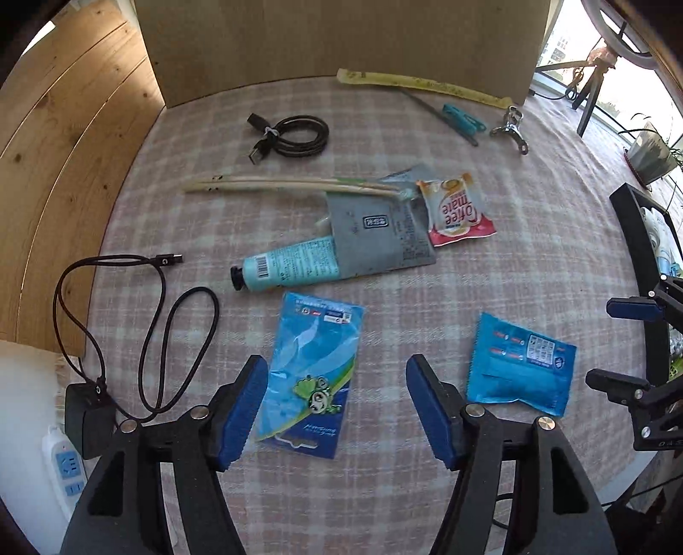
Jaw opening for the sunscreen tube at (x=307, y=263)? 2.9 centimeters
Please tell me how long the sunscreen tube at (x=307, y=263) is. 8.1 centimeters
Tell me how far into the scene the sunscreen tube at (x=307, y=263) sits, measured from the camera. 19.3 centimeters
